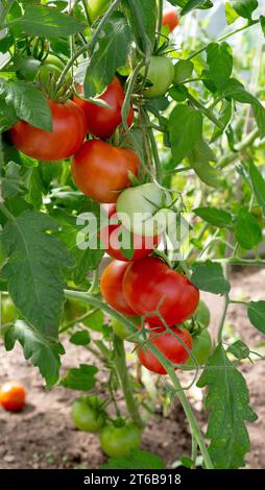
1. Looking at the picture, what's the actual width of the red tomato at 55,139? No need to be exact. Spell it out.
eight centimetres
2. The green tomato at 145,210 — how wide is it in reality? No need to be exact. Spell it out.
six centimetres
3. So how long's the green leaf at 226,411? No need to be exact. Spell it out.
fifteen centimetres
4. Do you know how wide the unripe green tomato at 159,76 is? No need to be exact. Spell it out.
five centimetres
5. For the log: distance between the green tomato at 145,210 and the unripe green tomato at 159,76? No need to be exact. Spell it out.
sixteen centimetres
